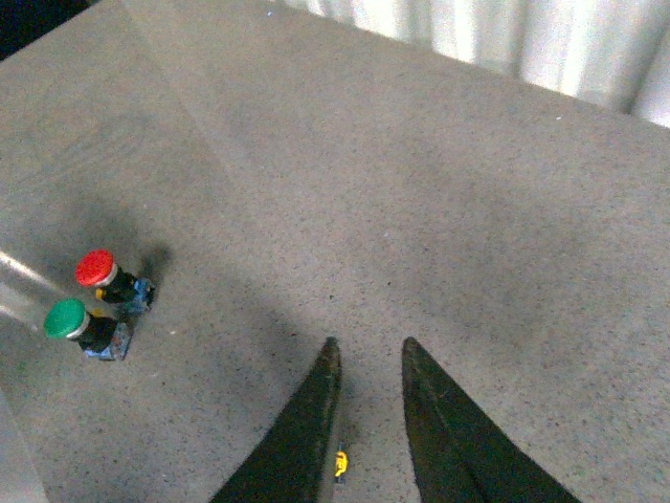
The estimated depth of the red-capped button near column 97, row 268 from the camera is 14.9 in.
The green-capped button near column 66, row 319 is at a depth of 14.0 in.
Measured from the camera, the point at column 501, row 276 is 14.6 in away.
By my estimate, the point at column 532, row 392 is 12.4 in from the camera.
Relative to the camera, the point at column 525, row 451 sits at a depth of 11.7 in.
From the viewpoint of this photo, the point at column 537, row 418 is 12.0 in away.
The direct distance between the green-capped button near column 66, row 319 and the red-capped button near column 97, row 268 works out to 2.0 in.
